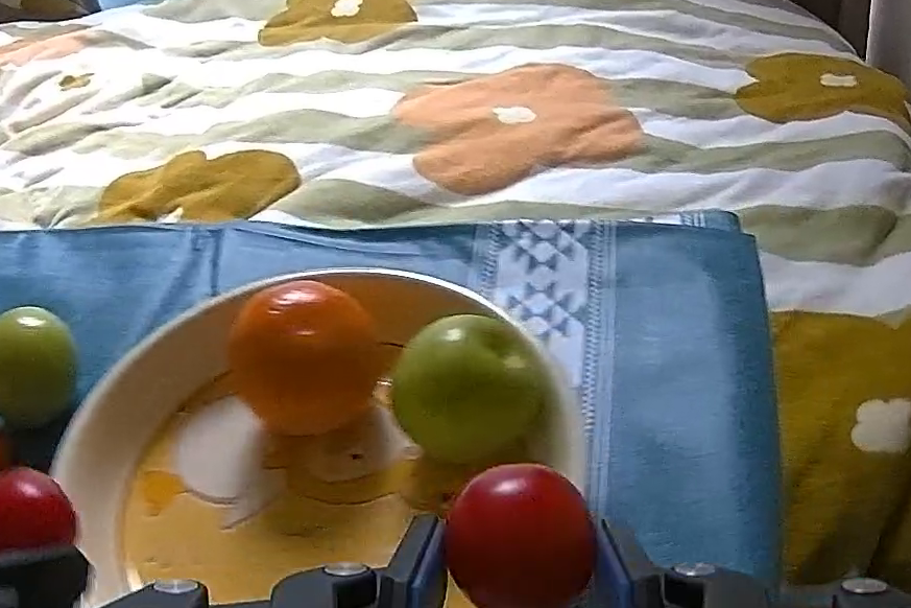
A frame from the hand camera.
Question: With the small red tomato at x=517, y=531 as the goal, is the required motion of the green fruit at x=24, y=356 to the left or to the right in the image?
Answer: Right.

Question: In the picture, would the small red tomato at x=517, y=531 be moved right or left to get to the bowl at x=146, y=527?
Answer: Left.

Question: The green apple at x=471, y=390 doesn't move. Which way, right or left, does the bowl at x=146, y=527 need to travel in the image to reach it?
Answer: Right.

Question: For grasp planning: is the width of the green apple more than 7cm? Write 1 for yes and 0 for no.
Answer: 0

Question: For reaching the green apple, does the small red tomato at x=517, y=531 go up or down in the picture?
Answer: Up.

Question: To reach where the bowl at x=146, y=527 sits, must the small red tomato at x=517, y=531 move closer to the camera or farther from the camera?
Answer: Farther.

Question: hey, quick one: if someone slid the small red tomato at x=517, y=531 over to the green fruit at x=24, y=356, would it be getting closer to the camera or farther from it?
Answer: Farther.

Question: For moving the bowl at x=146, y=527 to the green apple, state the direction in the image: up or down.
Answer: Up.

